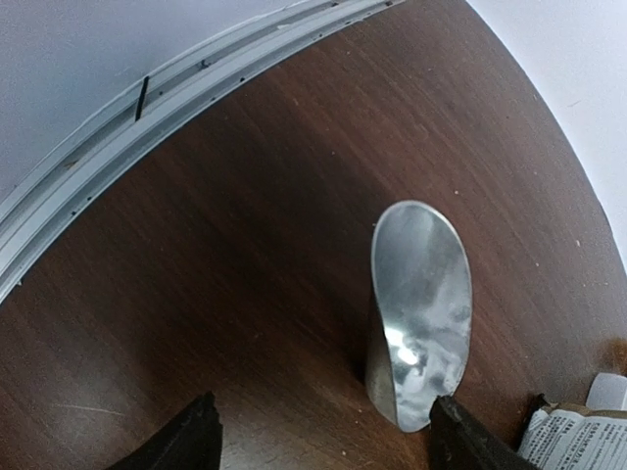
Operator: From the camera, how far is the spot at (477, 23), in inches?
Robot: approximately 13.7 inches
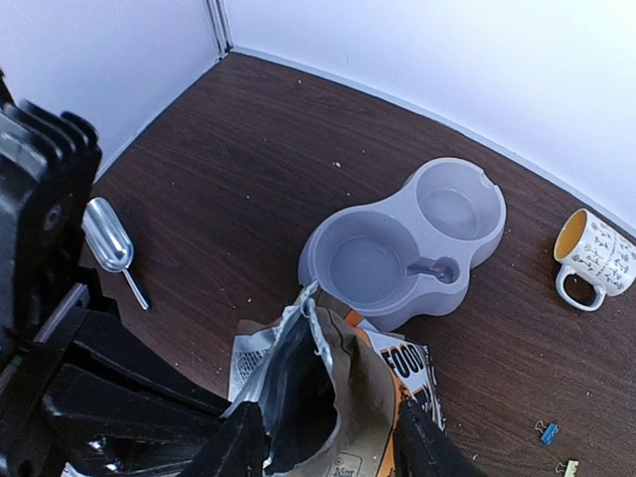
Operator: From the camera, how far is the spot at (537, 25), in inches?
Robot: approximately 13.2 inches
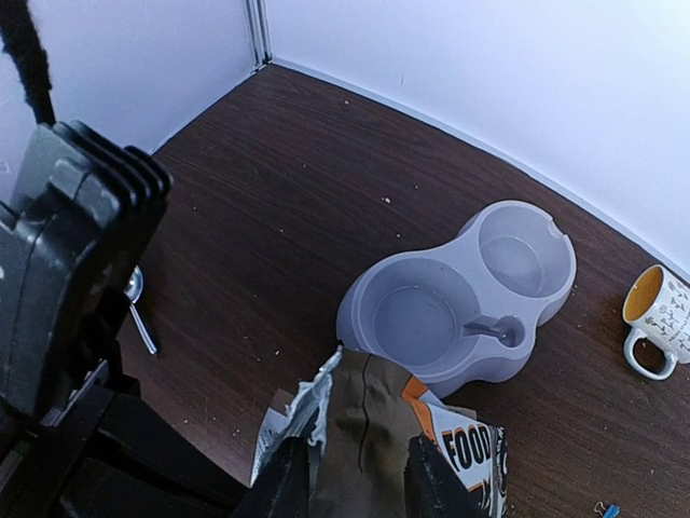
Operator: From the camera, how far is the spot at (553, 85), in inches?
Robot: approximately 16.1 inches
